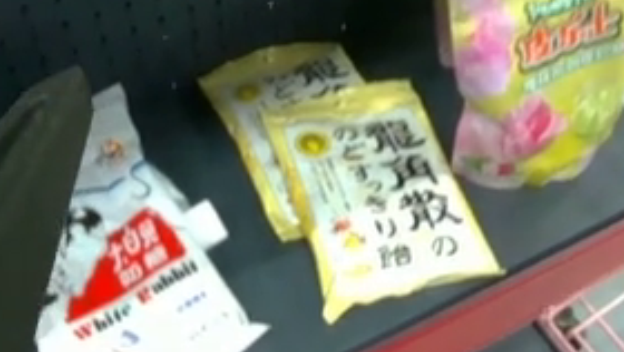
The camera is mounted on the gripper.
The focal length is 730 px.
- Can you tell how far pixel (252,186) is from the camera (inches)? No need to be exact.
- Approximately 23 in.
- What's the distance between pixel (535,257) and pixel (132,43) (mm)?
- That's roughly 356 mm.
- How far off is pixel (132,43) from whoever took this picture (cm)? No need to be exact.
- Depth: 59 cm.
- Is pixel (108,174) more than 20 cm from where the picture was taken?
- yes
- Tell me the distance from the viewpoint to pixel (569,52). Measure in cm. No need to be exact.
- About 51 cm.
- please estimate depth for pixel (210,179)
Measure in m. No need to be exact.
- Its depth is about 0.58 m.
